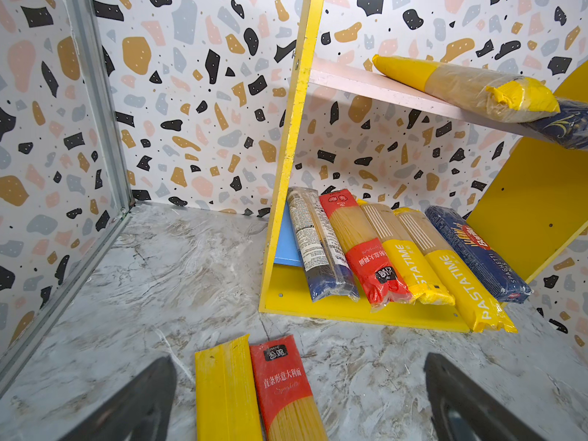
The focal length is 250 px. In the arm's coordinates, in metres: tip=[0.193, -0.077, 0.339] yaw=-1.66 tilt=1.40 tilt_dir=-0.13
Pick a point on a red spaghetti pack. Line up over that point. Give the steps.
Red spaghetti pack: at (384, 287)
Where the gripper would land: below the picture
Gap right in the picture ~ 0.173 m
Gap up in the picture ~ 0.212 m
Picture right, in the arm's axes = (cos(yaw), sin(yaw)) = (cos(-1.66), sin(-1.66)) = (-0.089, -0.996)
Picture up, in the arm's axes = (-sin(yaw), cos(yaw)) = (0.996, -0.089)
Move = gap right * picture right + gap up * picture up = 0.173 * (-0.089, -0.996) + 0.212 * (0.996, -0.089) = (0.196, -0.191) m
Target = tip + move = (0.193, -0.077) + (0.196, -0.191) = (0.389, -0.268) m
Distance to move = sqrt(0.196**2 + (-0.191)**2) = 0.274 m
Lined up before the move (within 0.02 m)? 0.274 >= 0.02, so no
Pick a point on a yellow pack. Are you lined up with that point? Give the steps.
Yellow pack: at (428, 290)
Where the gripper would land: below the picture
Gap right in the picture ~ 0.246 m
Gap up in the picture ~ 0.214 m
Picture right, in the arm's axes = (cos(yaw), sin(yaw)) = (cos(-1.66), sin(-1.66)) = (-0.089, -0.996)
Picture up, in the arm's axes = (-sin(yaw), cos(yaw)) = (0.996, -0.089)
Move = gap right * picture right + gap up * picture up = 0.246 * (-0.089, -0.996) + 0.214 * (0.996, -0.089) = (0.191, -0.264) m
Target = tip + move = (0.193, -0.077) + (0.191, -0.264) = (0.384, -0.341) m
Distance to move = sqrt(0.191**2 + (-0.264)**2) = 0.326 m
Lined up (within 0.02 m)? 0.326 >= 0.02, so no
